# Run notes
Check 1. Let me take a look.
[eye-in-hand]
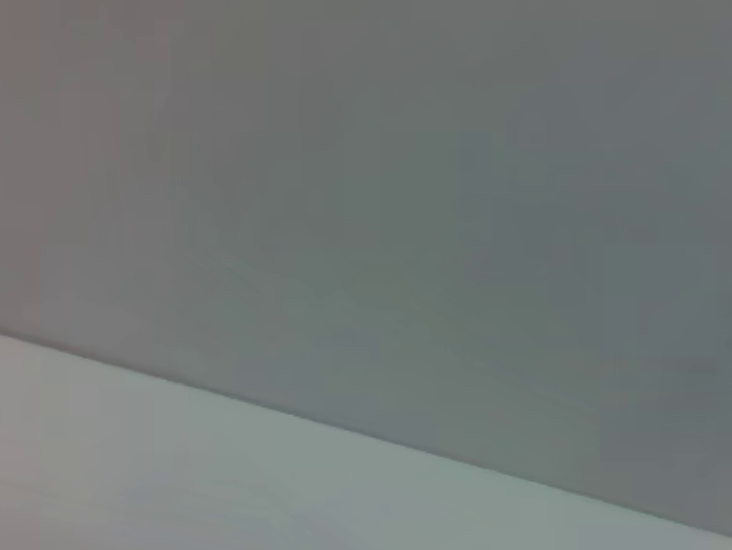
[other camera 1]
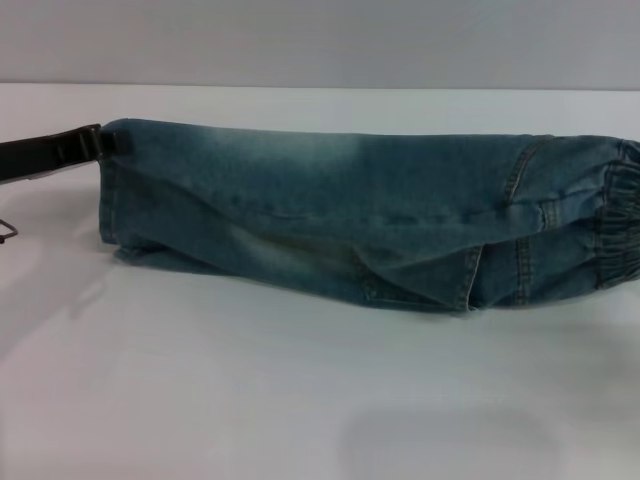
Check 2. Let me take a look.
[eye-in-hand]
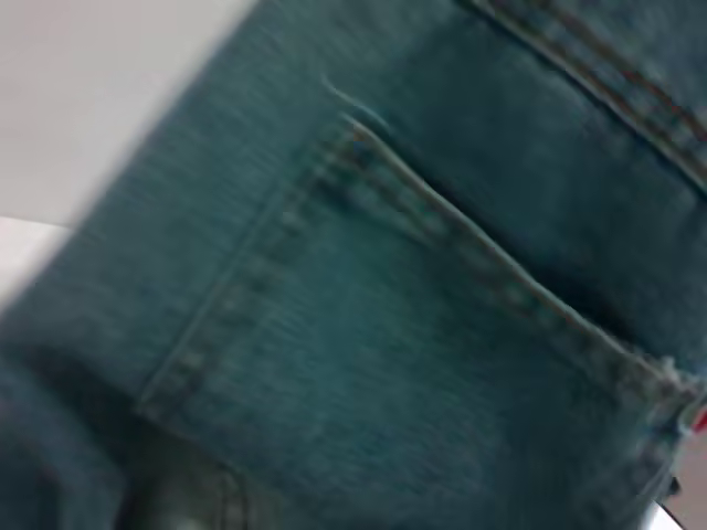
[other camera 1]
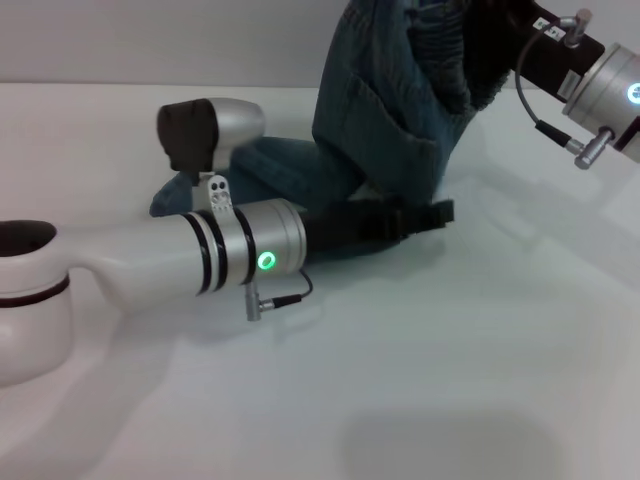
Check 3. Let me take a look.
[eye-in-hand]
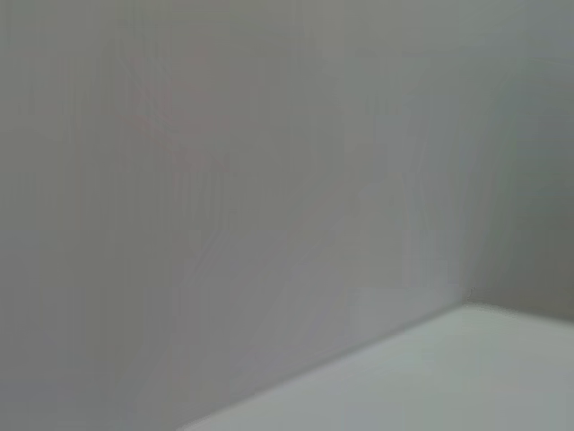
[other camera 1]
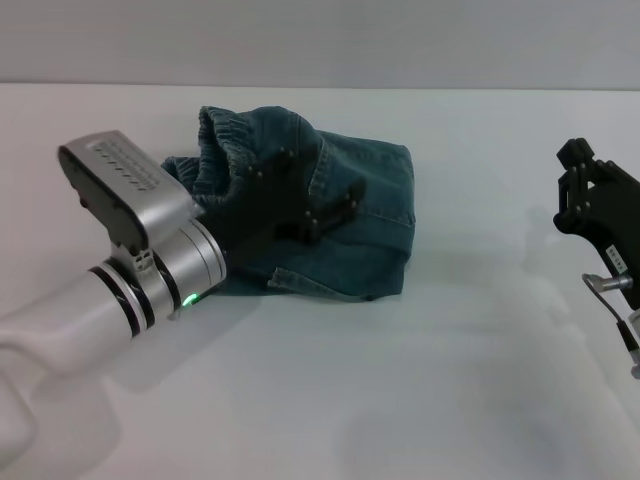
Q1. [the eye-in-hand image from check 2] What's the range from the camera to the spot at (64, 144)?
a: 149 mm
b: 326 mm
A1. b

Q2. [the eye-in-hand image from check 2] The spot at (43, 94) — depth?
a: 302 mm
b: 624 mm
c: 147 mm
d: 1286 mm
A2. a

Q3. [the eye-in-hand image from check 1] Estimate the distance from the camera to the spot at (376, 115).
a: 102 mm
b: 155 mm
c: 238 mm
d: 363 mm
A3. d

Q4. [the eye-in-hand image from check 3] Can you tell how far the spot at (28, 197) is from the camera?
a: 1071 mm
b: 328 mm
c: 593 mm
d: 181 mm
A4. b

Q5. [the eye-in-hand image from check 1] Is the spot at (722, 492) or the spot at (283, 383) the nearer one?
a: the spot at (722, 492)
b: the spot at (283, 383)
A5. b

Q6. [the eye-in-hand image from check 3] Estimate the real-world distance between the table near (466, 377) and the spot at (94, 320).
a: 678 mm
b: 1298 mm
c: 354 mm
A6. c

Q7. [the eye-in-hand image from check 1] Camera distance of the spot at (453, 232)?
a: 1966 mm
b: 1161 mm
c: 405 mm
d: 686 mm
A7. c

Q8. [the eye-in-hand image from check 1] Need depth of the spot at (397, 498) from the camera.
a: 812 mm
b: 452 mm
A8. b

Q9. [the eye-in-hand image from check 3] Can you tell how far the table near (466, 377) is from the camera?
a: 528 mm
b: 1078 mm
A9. a

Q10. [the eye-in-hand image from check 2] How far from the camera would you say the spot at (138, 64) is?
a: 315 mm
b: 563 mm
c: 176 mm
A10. a

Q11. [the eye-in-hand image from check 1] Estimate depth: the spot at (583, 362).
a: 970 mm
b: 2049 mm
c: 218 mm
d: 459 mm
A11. d

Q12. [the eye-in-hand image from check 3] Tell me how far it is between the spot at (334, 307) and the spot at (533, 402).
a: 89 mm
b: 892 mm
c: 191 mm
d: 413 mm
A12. c

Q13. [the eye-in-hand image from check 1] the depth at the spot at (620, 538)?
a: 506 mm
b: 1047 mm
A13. a

